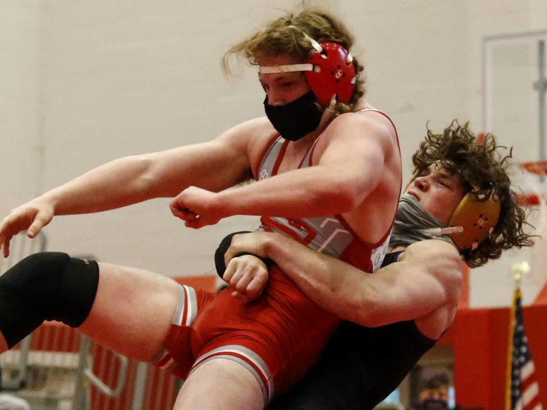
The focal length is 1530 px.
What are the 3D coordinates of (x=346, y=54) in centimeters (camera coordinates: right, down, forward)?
(20, -42, 423)

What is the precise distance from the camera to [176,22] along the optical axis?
1642 cm

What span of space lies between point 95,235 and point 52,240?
574mm

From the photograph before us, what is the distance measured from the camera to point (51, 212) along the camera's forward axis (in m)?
3.99

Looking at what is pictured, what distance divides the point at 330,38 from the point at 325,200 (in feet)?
3.08

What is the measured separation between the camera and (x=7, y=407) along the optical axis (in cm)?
1057

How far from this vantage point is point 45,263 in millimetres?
3714

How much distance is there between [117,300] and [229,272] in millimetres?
296

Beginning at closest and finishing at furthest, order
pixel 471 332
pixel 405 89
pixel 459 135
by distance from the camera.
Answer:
1. pixel 459 135
2. pixel 471 332
3. pixel 405 89

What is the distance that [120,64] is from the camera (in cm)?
1672

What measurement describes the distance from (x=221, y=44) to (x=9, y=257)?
3157 mm

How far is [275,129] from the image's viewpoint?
4285 mm

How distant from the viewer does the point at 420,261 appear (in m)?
4.32

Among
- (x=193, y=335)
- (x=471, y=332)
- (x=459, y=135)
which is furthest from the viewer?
(x=471, y=332)

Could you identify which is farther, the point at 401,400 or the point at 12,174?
the point at 12,174

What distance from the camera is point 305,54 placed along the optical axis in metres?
4.05

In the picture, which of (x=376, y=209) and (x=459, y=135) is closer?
(x=376, y=209)

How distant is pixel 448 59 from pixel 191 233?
3191 millimetres

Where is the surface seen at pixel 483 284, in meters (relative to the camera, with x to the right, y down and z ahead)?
(1.80, 0.69, 13.18)

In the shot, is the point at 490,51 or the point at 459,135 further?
the point at 490,51

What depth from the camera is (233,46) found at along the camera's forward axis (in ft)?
14.3

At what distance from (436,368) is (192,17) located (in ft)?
17.6

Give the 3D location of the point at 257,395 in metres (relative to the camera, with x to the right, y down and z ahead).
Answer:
(-0.04, 0.45, 3.63)
